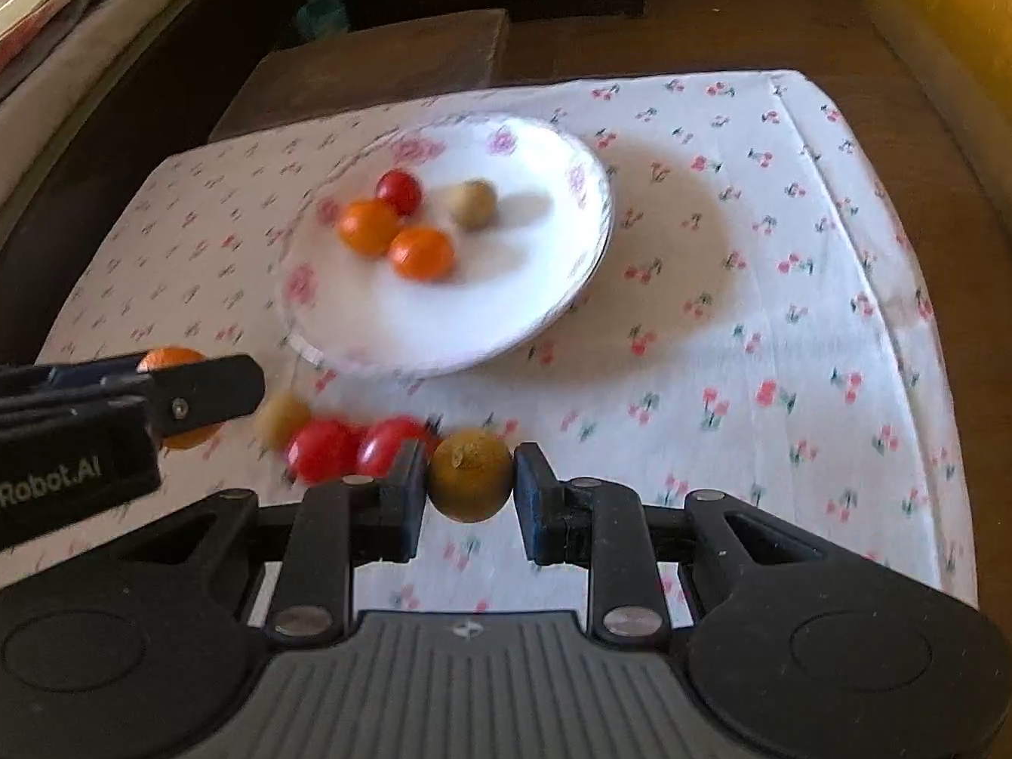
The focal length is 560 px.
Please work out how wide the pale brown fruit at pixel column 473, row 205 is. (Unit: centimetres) 2.6 centimetres.
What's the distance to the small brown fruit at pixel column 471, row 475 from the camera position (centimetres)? 12.9 centimetres.
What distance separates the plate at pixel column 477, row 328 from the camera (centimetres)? 27.2 centimetres.
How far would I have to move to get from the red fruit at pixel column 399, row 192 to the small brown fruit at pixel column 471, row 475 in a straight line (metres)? 0.219 metres.
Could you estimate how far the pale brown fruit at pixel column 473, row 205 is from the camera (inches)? 11.8 inches.
